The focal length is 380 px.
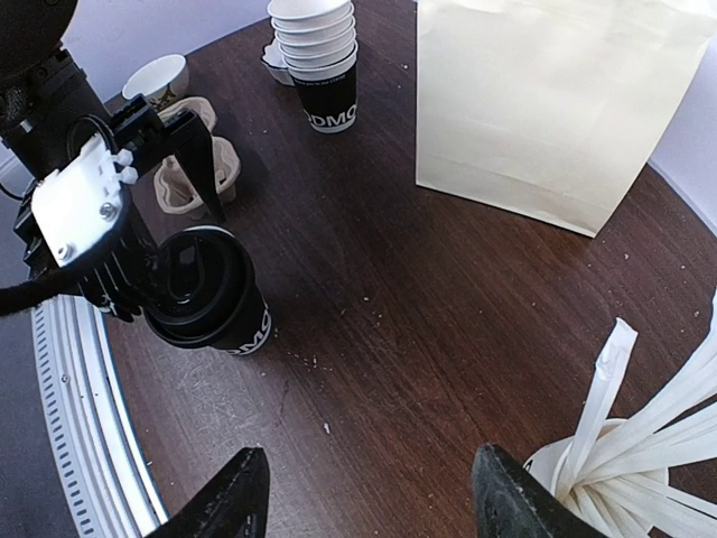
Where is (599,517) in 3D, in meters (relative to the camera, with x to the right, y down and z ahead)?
(0.140, 0.149, 0.161)

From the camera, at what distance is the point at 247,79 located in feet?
1.82

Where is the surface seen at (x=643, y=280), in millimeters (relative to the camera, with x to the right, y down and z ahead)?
(305, 16, 338)

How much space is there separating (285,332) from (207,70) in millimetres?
524

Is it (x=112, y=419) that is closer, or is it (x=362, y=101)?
(x=112, y=419)

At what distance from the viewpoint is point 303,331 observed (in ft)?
1.15

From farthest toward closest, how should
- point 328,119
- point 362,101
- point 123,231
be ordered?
point 362,101 → point 328,119 → point 123,231

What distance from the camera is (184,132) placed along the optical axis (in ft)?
0.58

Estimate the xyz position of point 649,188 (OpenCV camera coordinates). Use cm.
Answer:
(37.1, -10.1, 39.2)

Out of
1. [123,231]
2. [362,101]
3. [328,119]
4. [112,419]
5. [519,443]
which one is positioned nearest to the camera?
[123,231]

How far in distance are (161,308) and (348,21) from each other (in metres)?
0.33

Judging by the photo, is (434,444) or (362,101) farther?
(362,101)

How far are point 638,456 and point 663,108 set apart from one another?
0.24 metres

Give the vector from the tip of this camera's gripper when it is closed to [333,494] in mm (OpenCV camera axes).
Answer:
(-28, 136, 186)

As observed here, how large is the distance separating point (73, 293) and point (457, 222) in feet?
1.14

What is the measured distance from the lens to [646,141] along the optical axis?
0.24m

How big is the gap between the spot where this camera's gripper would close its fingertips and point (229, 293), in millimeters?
172

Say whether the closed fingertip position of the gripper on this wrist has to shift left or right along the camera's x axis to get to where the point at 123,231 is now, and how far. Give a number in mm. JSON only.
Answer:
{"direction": "left", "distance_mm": 92}

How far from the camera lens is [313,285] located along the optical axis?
0.37 metres

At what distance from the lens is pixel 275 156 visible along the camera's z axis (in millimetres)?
459

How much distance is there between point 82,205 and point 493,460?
0.567 ft

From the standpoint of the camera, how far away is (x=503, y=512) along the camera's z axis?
0.239ft

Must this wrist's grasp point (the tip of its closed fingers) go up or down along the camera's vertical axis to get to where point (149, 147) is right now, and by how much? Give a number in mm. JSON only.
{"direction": "up", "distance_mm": 116}

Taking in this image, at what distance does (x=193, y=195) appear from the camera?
44.1 cm

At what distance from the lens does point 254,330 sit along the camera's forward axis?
1.016 feet

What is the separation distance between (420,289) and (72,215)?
11.61 inches

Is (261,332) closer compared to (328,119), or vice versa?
(261,332)
